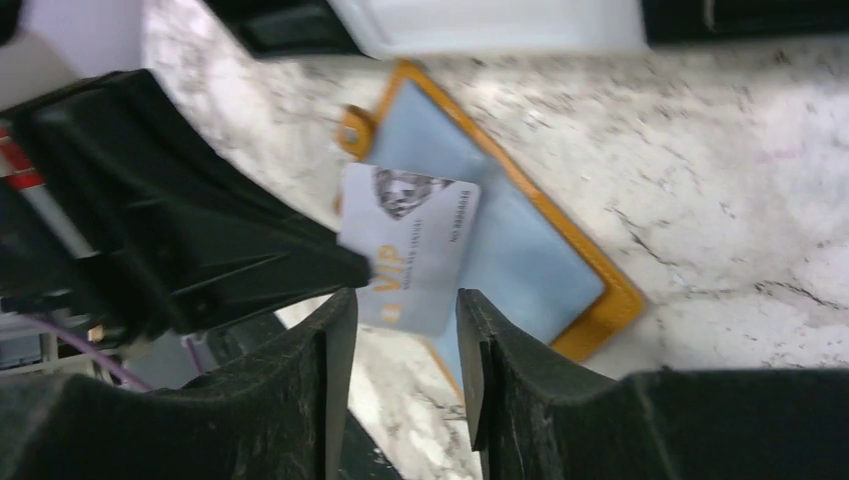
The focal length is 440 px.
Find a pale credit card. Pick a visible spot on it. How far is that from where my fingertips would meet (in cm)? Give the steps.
Where the fingertips would meet: at (407, 296), depth ≈ 14.9 cm
Pale credit card: at (407, 210), depth ≈ 17.7 cm
Forward = object depth - fingertip depth = 17.7 - 14.9 = 2.8 cm
Right of the fingertips ≈ -0.1 cm
Down from the fingertips ≈ -3.2 cm
Straight-line distance = √(forward² + right² + down²) = √(2.8² + (-0.1)² + (-3.2)²) = 4.3 cm
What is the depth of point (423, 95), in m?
0.22
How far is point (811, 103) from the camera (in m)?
0.12
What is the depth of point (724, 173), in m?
0.13
